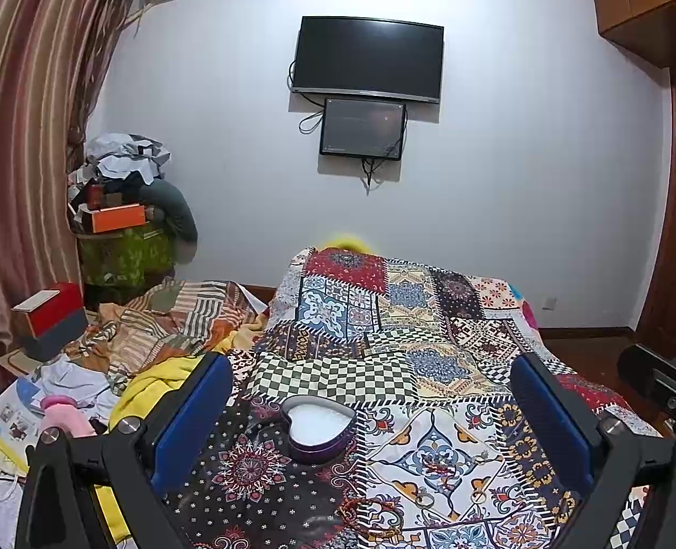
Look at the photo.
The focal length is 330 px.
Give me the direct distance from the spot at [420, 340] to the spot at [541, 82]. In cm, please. Straight line: 164.0 cm.
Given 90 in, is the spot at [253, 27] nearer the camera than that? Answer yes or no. Yes.
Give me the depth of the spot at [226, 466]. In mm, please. Somewhere near 354 mm.
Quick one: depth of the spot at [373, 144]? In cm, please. Approximately 148.5 cm.
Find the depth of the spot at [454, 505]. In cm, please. 28.9 cm.
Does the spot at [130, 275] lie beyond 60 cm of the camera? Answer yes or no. Yes.
